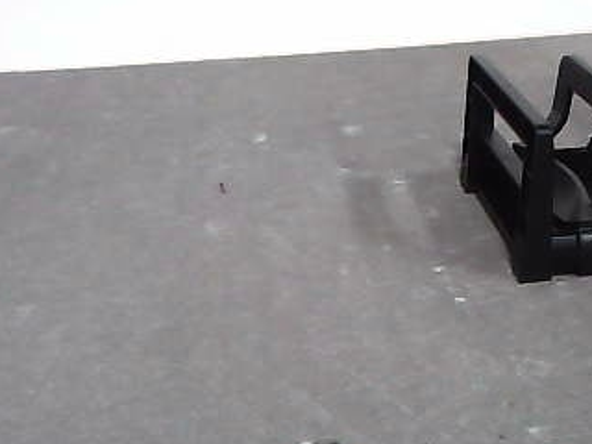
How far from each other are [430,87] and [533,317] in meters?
0.319

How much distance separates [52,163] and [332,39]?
0.311 m

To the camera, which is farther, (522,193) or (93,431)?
(522,193)

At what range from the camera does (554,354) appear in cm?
34.8

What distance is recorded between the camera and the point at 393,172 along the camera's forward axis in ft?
1.710

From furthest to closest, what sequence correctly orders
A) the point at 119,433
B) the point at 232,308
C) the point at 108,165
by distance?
the point at 108,165 → the point at 232,308 → the point at 119,433

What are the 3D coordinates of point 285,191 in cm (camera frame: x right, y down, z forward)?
(-0.6, -1.8, 50.4)

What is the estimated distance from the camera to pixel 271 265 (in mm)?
427

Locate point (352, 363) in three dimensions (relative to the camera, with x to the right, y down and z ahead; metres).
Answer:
(0.024, 0.060, 0.349)

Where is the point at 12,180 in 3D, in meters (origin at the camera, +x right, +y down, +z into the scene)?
(-0.178, -0.025, 0.538)

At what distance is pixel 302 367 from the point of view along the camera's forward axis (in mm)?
348

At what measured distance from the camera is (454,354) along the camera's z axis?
350 millimetres

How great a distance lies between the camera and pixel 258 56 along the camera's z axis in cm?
76.4

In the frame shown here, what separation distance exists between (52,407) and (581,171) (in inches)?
11.95

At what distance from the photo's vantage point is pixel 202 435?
1.028ft

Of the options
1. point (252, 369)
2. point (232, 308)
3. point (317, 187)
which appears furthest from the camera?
point (317, 187)

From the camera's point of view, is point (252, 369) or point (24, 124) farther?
point (24, 124)

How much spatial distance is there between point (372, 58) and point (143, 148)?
0.809 feet

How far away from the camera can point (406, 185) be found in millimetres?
504

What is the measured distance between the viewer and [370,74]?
0.691 m

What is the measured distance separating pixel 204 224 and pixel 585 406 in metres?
0.235

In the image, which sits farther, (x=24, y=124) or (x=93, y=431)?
(x=24, y=124)

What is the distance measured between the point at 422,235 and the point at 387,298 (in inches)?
2.62
